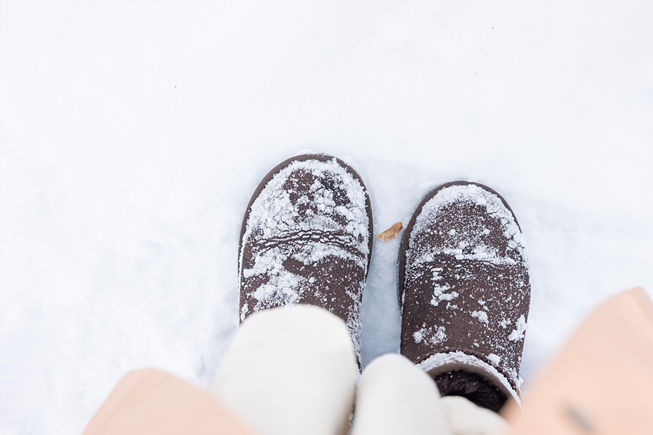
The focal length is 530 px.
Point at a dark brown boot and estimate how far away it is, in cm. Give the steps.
Location: (466, 293)
Edge pixels: (455, 182), (475, 403)
Apparent span = √((475 − 455)² + (403 − 182)²) = 222 px
Physical span ≈ 18.5 cm
Depth = focal length × physical span / apparent span = 530 × 18.5 / 222 = 44.2 cm
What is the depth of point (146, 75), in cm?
43.1
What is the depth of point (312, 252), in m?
0.433
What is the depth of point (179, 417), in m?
0.188
